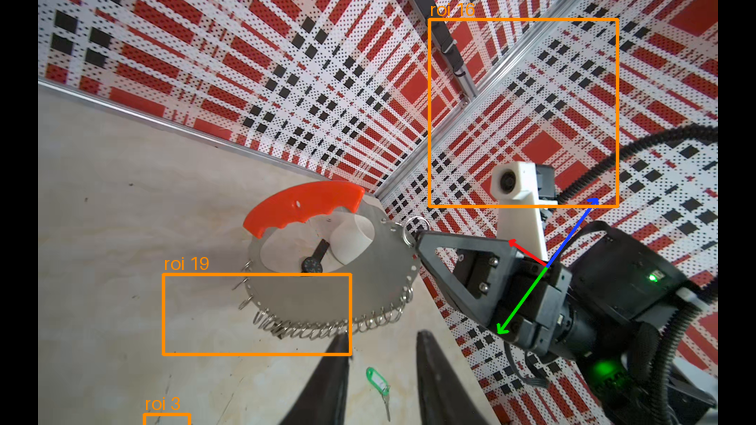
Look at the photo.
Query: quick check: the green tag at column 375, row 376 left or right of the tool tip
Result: left
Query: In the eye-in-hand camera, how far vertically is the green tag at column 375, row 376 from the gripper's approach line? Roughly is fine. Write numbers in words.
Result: down thirty-three centimetres
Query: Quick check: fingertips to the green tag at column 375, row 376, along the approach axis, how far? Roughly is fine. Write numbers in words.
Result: eighteen centimetres
